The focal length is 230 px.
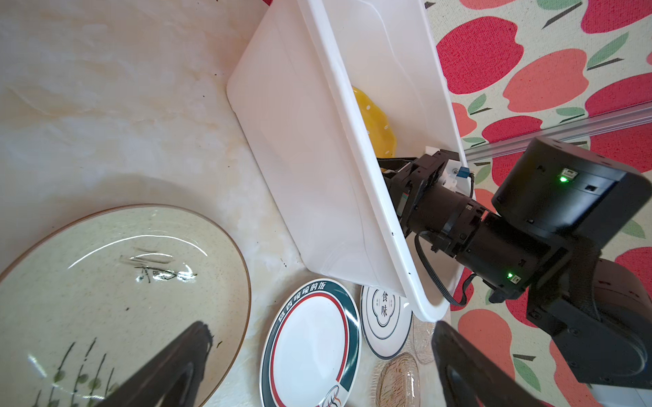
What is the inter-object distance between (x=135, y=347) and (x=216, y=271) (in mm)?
84

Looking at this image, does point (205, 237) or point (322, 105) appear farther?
point (205, 237)

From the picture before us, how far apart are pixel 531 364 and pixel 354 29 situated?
81.5cm

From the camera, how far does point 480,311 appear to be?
69.2 cm

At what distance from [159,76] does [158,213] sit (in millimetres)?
142

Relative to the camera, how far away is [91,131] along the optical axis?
0.196m

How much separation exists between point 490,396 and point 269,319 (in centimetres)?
27.3

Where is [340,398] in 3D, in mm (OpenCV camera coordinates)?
(20, 266, 344)

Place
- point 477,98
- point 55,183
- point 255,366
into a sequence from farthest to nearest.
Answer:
point 477,98, point 255,366, point 55,183

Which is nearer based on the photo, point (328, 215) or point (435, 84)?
point (328, 215)

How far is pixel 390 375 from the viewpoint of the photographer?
0.451m

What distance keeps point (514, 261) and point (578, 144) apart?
67.8 centimetres

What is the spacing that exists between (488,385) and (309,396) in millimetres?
334

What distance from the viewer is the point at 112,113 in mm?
207

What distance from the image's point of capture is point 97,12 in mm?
207

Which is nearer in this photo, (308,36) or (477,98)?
(308,36)

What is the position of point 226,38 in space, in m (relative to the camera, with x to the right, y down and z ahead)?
(-0.130, -0.202, 0.294)

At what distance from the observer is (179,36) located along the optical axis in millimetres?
255

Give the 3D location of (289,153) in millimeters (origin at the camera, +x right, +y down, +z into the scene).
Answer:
(-37, -47, 230)

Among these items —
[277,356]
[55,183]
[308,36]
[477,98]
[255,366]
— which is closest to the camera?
[308,36]

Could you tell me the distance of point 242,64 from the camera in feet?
0.753

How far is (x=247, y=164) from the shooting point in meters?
0.295

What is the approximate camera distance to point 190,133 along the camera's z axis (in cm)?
25.2
